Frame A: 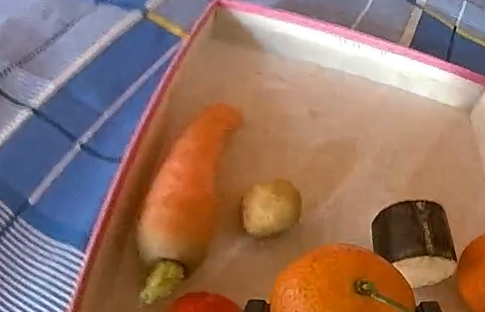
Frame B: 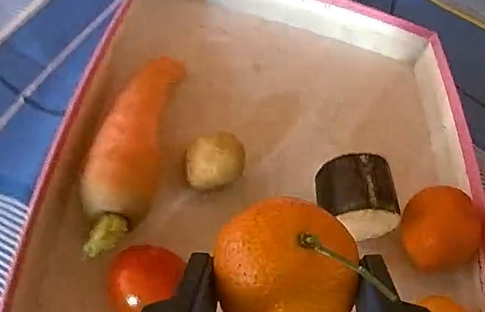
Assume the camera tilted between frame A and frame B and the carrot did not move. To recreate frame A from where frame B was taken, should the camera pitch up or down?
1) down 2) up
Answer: 2) up
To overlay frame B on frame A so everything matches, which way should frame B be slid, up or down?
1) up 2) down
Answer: 2) down
